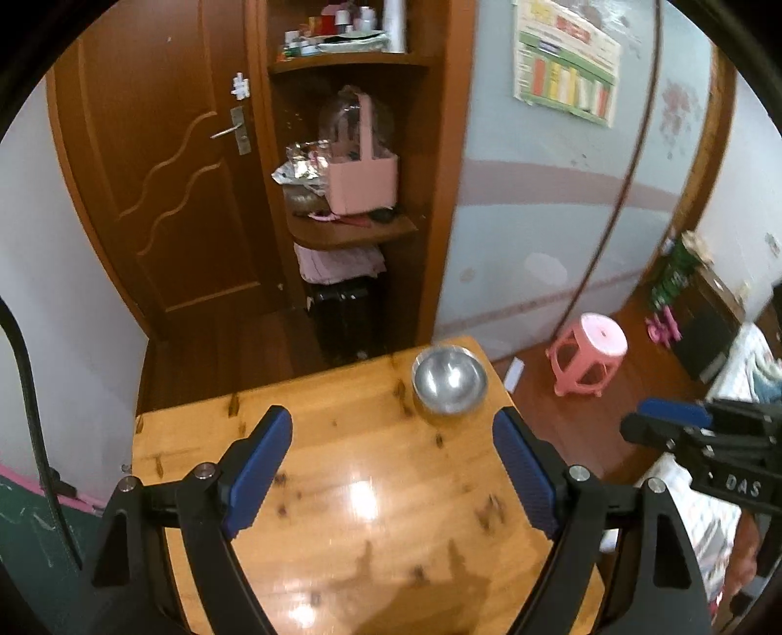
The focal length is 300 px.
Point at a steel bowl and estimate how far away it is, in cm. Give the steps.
Pixel: (450, 381)
Opposite edges: (411, 380), (488, 380)
Apparent span = 488 - 411 = 77 px
True span ≈ 11.4 cm
Depth = focal length * true span / apparent span = 300 * 11.4 / 77 = 44.4 cm
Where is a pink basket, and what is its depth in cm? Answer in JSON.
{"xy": [364, 183], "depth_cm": 68.1}
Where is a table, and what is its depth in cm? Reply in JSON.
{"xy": [342, 489], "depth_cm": 36.7}
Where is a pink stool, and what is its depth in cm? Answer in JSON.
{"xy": [587, 354], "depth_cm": 103.6}
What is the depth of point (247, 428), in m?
0.418
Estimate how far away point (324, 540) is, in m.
0.318
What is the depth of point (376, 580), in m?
0.284
